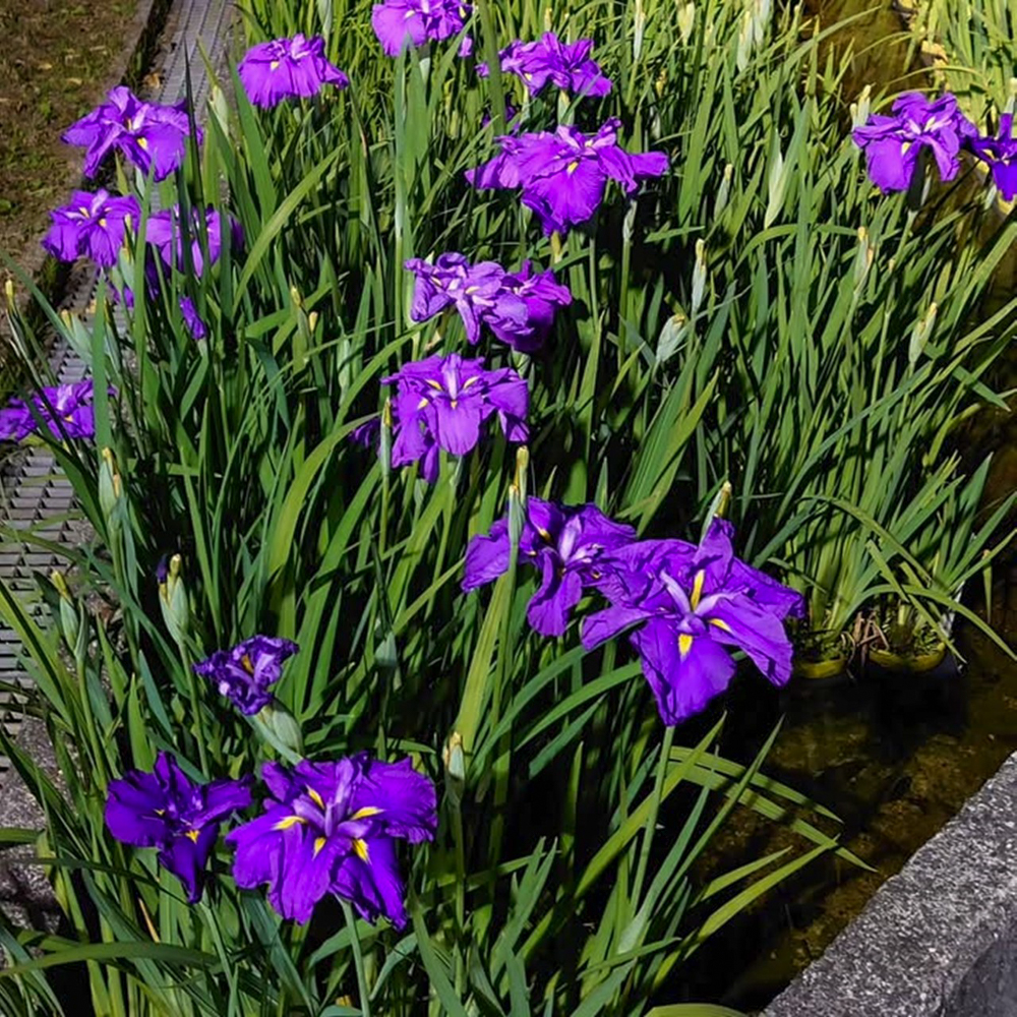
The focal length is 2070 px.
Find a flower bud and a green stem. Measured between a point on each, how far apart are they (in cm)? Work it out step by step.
Flower bud: at (518, 495), depth ≈ 172.9 cm
Green stem: at (653, 815), depth ≈ 178.6 cm
Gap across the image ≈ 29.9 cm
Depth gap = 178.6 - 172.9 = 5.7 cm
Distance = √(gap across the image² + depth gap²) = √(29.9² + 5.7²) = 30.4 cm
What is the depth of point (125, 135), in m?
2.454
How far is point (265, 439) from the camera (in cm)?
227.5
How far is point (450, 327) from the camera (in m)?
2.282
